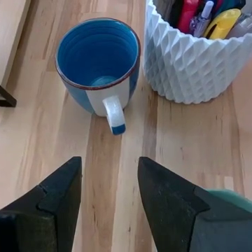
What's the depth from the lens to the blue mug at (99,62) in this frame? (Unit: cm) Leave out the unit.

28.3

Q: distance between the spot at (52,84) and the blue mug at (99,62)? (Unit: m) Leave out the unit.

0.093

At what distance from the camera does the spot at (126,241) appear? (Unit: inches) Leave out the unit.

10.1

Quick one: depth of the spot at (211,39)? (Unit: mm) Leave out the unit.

206

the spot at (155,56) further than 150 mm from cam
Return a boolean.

True

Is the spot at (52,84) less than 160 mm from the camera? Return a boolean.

False

